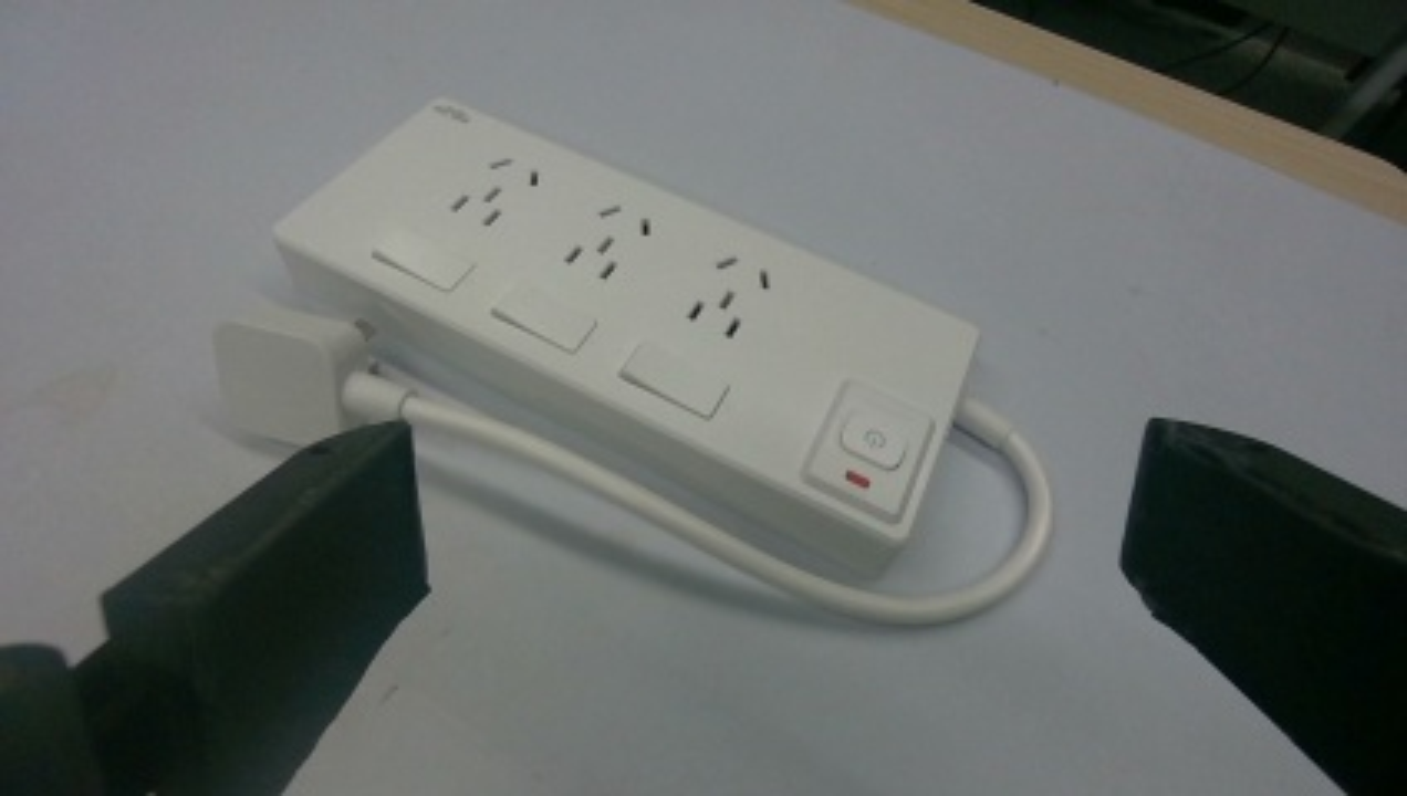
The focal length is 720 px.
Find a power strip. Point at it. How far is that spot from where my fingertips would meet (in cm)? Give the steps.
Where the fingertips would meet: pixel (759, 439), depth ≈ 11.2 cm
Power strip: pixel (701, 343), depth ≈ 21.6 cm
Ahead = object depth − fingertip depth = 21.6 − 11.2 = 10.4 cm
Right of the fingertips ≈ -0.9 cm
Down from the fingertips ≈ -2.3 cm
Straight-line distance = √(ahead² + right² + down²) = √(10.4² + (-0.9)² + (-2.3)²) = 10.7 cm
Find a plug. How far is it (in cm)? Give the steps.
Location: (290, 356)
Edge pixels: (276, 440), (298, 312)
Apparent size = √((298 − 276)² + (440 − 312)²) = 130 px
Real size ≈ 3.7 cm
Distance from the camera = focal length × real size ÷ apparent size = 720 × 3.7 ÷ 130 = 20.5 cm
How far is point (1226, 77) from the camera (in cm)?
151.4
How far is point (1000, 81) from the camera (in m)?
0.352
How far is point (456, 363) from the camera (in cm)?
22.0
